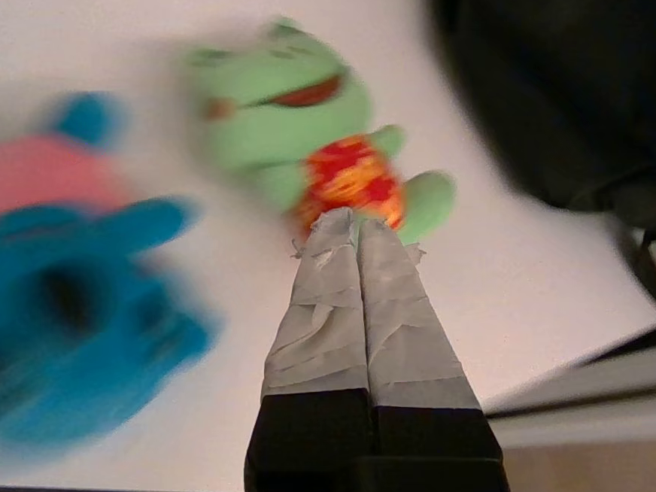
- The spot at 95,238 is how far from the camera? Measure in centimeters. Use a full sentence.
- The camera depth at the spot at 95,238 is 22.2 cm.
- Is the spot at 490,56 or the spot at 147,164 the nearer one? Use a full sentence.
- In the comparison between the spot at 490,56 and the spot at 147,164, the closer to the camera is the spot at 147,164.
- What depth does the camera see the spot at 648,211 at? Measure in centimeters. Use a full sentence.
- From the look of it, the spot at 648,211 is 40.7 cm from the camera.
